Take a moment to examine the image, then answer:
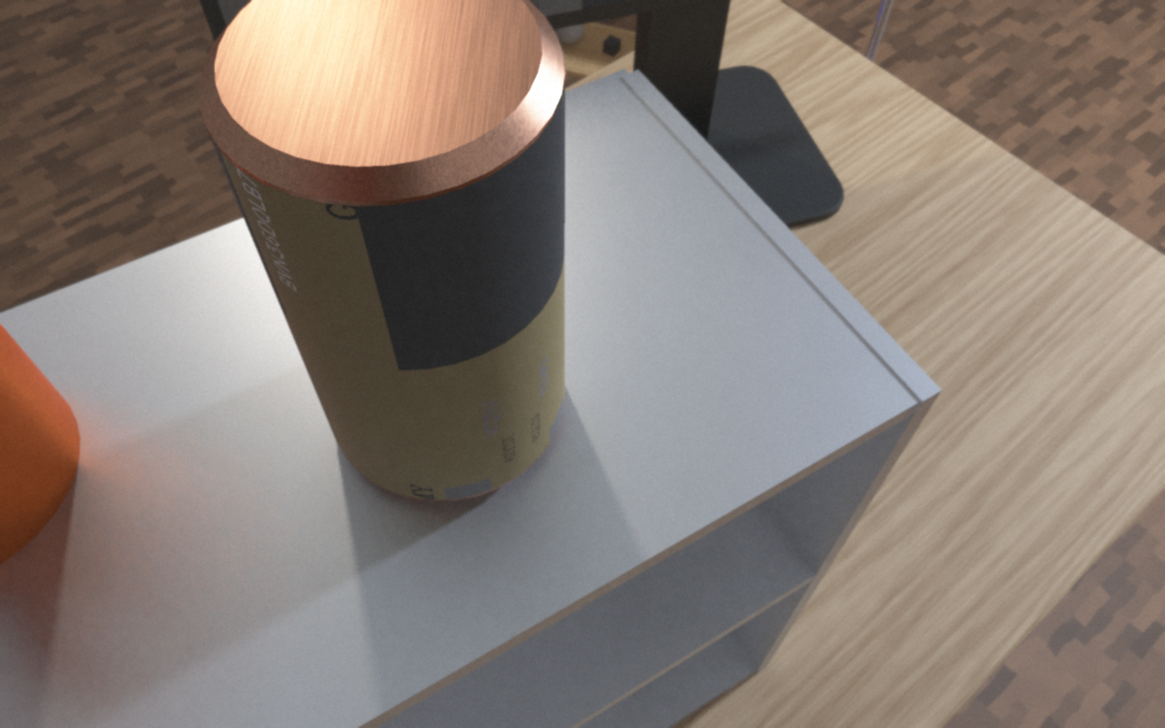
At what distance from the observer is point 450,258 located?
170 millimetres

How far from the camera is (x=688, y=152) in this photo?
328 mm

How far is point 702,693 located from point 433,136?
16.14 inches

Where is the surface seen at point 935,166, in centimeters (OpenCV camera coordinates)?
(27.1, -15.2, 72.6)

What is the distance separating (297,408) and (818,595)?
0.363 m

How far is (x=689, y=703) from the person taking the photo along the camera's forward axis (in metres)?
0.494

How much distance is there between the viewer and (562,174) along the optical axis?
7.35 inches

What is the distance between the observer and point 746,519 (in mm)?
402

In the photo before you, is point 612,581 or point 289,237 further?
point 612,581

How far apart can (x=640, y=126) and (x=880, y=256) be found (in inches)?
15.39

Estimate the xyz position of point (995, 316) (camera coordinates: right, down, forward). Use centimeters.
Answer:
(28.3, -3.3, 64.7)

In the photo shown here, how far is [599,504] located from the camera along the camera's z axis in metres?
0.254

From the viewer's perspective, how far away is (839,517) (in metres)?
0.349

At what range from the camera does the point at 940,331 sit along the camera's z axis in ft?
2.097

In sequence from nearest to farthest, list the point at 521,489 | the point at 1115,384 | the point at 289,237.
1. the point at 289,237
2. the point at 521,489
3. the point at 1115,384

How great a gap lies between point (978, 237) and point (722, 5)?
0.830ft

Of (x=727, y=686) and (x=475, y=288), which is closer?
(x=475, y=288)
